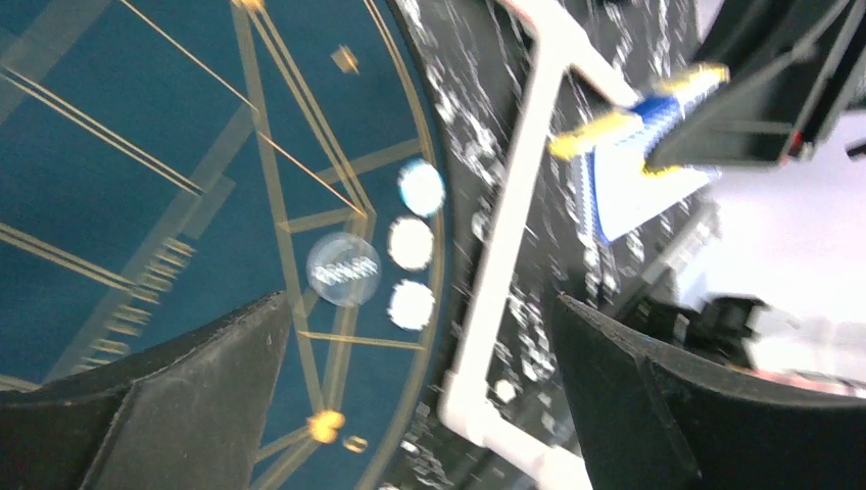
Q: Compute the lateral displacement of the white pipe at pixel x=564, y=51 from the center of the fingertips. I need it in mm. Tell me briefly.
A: 130 mm right or so.
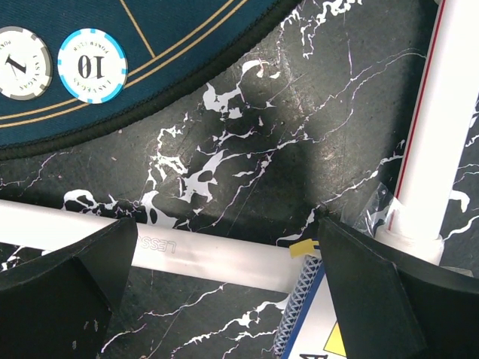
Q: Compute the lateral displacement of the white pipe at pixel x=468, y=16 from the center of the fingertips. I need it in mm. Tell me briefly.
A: 110 mm right or so.
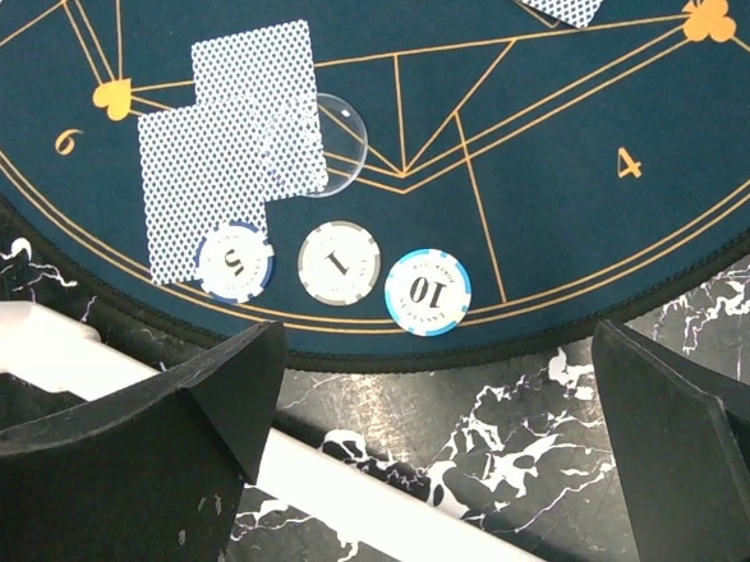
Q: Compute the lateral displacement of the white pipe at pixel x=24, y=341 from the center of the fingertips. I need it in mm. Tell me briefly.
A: 189 mm left or so.
